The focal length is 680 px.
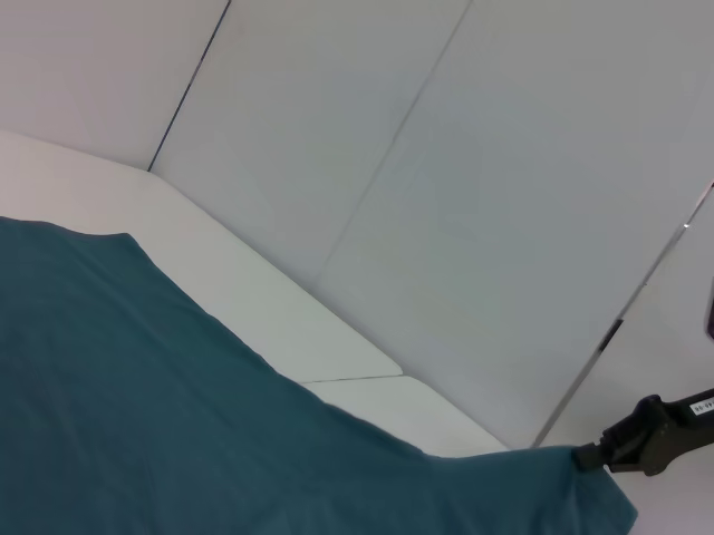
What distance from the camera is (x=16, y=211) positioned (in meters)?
0.69

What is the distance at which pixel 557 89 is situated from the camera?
0.81 meters

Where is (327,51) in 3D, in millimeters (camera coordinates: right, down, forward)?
(-32, -316, 977)

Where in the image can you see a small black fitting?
[653, 435]

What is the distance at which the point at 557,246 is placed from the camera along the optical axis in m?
0.81

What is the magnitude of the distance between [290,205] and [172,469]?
0.62 metres

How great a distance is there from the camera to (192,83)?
43.34 inches

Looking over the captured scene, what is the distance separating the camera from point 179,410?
0.50 m

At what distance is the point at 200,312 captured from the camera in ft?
2.22

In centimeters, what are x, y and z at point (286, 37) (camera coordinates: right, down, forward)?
(-9.4, -34.9, 101.4)

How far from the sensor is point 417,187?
0.90 meters

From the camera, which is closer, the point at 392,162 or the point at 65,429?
the point at 65,429

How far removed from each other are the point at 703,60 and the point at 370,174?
41.5cm

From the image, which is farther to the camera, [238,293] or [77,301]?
[238,293]

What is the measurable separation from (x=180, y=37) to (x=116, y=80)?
4.70 inches

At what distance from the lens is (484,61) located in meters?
0.86

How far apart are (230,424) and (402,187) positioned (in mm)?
485

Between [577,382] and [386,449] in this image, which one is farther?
[577,382]
